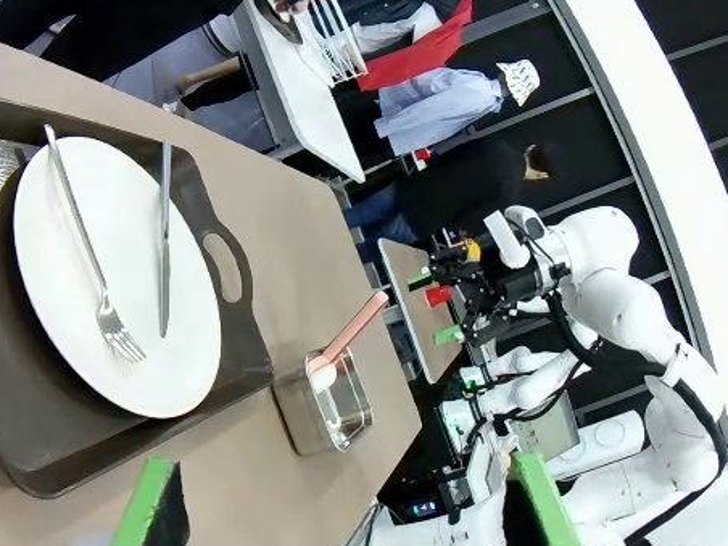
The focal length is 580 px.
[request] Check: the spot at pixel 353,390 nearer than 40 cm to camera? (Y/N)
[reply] N
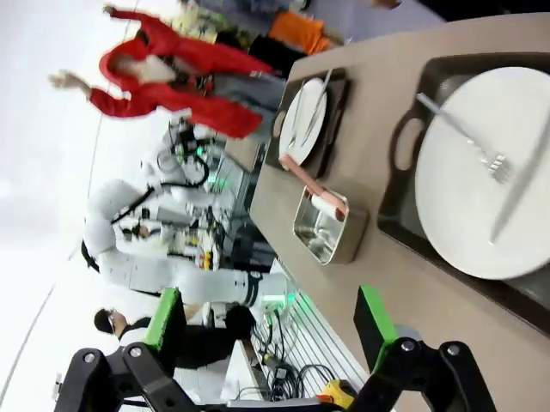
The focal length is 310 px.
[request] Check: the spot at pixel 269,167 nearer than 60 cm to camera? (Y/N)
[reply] N
